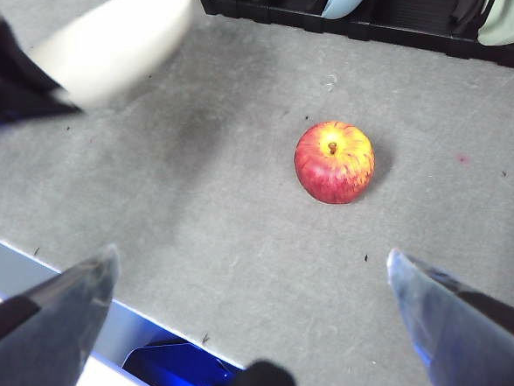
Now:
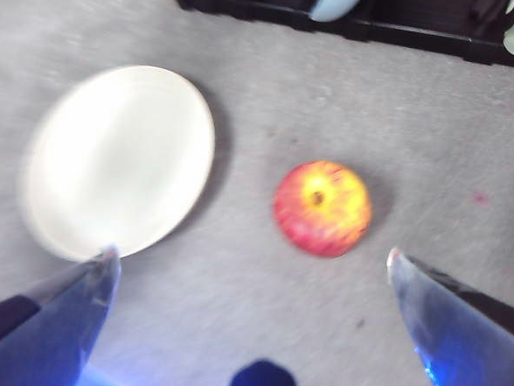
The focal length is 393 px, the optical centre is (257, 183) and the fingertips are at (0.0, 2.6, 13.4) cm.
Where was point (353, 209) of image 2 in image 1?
[361, 155]
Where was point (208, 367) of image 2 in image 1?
[235, 296]
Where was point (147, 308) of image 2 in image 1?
[180, 251]
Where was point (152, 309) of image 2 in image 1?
[184, 252]
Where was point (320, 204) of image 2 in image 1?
[334, 152]
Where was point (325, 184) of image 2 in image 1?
[338, 136]
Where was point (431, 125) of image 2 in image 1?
[421, 104]
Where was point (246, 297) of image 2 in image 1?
[267, 240]
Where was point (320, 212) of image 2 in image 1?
[334, 157]
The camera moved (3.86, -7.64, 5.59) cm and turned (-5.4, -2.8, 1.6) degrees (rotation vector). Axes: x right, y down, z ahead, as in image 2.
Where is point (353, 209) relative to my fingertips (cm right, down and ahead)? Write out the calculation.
Same point in image 1: (361, 155)
Lens distortion: small
Without the rotation = (361, 155) rotated by (5.4, 2.8, -1.6) degrees = (382, 113)
Parallax in y = 113 − 209 = -96 px
Pixels from centre = 113 − 183 = -70 px
Depth = (focal length × move down − pixels from centre × move ahead) / parallax = (393 × (-7.64) − (-70) × 5.59) / (-96) = (-3002.52 − (-391.3)) / (-96) = -2611.22 / (-96) = 27.2 cm
Right of the camera = (x − centre x) × depth / focal length = (353 − 257) × 27.2 / 393 = 6.6 cm
Down from the camera = (y − centre y) × depth / focal length = (209 − 183) × 27.2 / 393 = 1.8 cm
From the fingertips = (right, down, depth) − fingertips = (6.6, 1.8, 27.2) − (0.0, 2.6, 13.4) = (6.6, -0.8, 13.8) cm
Is that point where the fingertips would close? no
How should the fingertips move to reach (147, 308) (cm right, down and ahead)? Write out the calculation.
Same point in image 1: (180, 251)
Lens distortion: small
Without the rotation = (180, 251) rotated by (5.4, 2.8, -1.6) degrees = (202, 215)
Parallax in y = 215 − 308 = -93 px
Pixels from centre = 215 − 183 = 32 px
Depth = (focal length × move down − pixels from centre × move ahead) / parallax = (393 × (-7.64) − 32 × 5.59) / (-93) = (-3002.52 − 178.88) / (-93) = -3181.4 / (-93) = 34.2 cm
Right of the camera = (x − centre x) × depth / focal length = (147 − 257) × 34.2 / 393 = -9.6 cm
Down from the camera = (y − centre y) × depth / focal length = (308 − 183) × 34.2 / 393 = 10.9 cm
From the fingertips = (right, down, depth) − fingertips = (-9.6, 10.9, 34.2) − (0.0, 2.6, 13.4) = (-9.6, 8.3, 20.8) cm
Is that point where the fingertips would close? no
